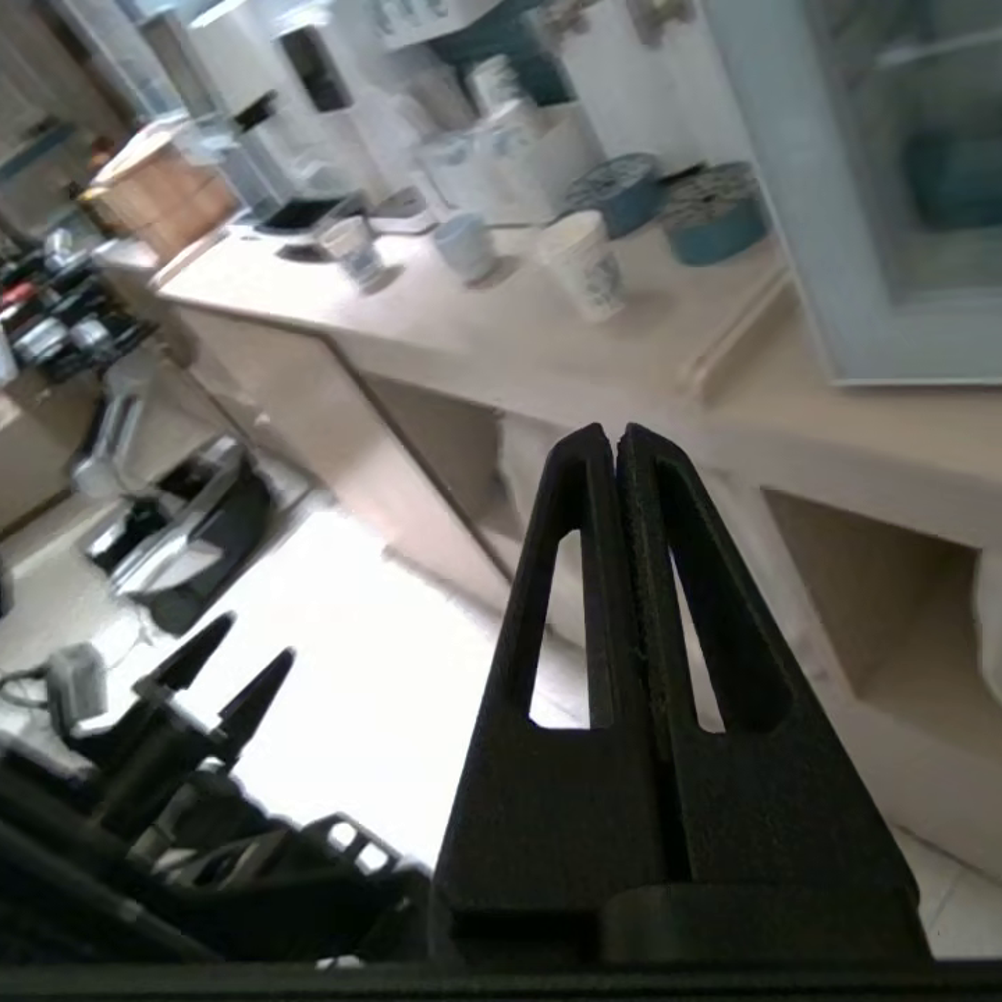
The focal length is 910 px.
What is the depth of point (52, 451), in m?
3.634
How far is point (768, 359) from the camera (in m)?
0.806
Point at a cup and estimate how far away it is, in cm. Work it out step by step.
Position in the image: (581, 263)
Endpoints: (562, 219), (595, 322)
Size in pixels = √((595 − 562)² + (322 − 219)²) = 108 px
True size ≈ 11.5 cm
Depth = focal length × true size ÷ size in pixels = 910 × 11.5 ÷ 108 = 96.9 cm
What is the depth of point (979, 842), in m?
1.182
